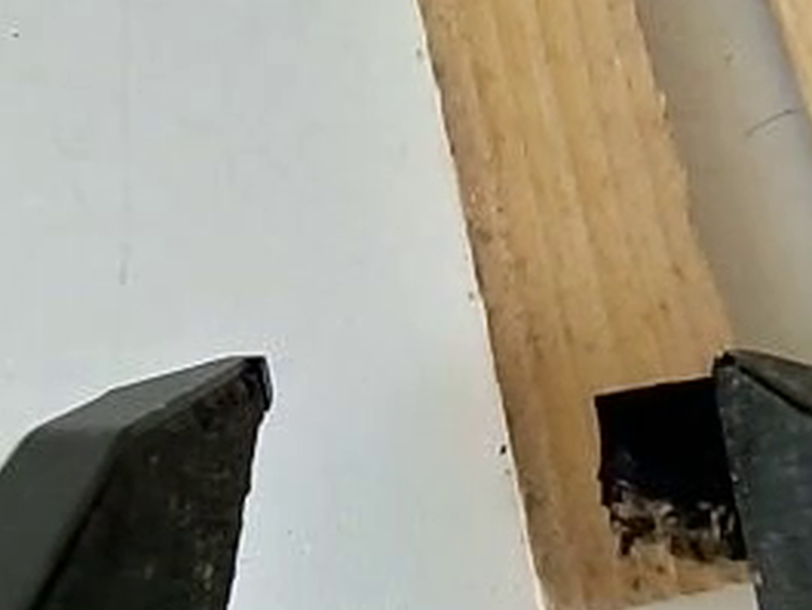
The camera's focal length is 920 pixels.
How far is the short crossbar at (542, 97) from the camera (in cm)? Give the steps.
Real size: about 2.7 cm
Edge pixels: (444, 118), (654, 74)
Apparent size = sqrt((654 - 444)^2 + (118 - 74)^2) = 215 px
Distance = focal length * real size / apparent size = 920 * 2.7 / 215 = 11.6 cm
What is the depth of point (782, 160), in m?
0.12
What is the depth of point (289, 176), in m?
0.13
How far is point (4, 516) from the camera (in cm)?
6.5
